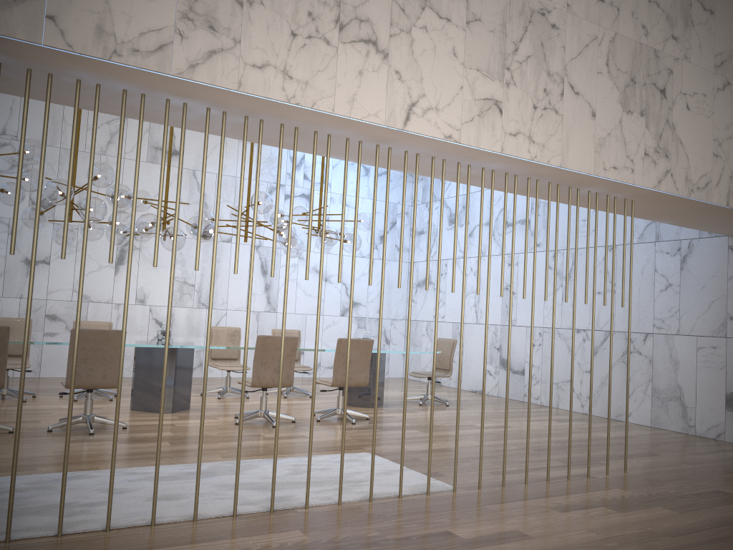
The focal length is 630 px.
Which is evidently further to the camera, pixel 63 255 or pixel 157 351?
pixel 157 351

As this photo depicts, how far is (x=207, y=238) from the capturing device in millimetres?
7479

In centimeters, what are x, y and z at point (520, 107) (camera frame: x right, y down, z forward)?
(116, -125, 476)

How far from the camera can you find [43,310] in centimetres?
1024

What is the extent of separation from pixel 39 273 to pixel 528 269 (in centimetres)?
803

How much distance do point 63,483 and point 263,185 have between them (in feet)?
30.5

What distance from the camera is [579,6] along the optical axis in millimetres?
5117

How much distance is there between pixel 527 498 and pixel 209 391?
5.73 meters

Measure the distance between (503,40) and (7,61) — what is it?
3260 mm

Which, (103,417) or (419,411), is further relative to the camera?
(419,411)

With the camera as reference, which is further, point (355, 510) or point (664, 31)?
point (664, 31)

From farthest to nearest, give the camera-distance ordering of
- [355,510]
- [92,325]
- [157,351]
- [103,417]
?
[92,325], [157,351], [103,417], [355,510]

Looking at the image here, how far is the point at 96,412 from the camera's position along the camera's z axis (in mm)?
7255

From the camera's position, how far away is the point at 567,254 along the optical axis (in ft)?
17.6

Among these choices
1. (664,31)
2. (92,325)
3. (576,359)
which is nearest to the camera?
(664,31)

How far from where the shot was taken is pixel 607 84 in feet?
17.3

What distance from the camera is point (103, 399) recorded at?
27.1 feet

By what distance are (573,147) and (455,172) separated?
3.11 ft

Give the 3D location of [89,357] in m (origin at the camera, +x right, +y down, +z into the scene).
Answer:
(-2.65, 0.79, 6.09)

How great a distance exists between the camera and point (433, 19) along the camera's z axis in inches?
172

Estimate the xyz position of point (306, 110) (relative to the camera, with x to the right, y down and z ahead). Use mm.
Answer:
(-370, -1016, 3928)

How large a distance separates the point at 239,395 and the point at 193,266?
3.14 metres

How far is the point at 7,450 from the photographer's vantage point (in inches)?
204
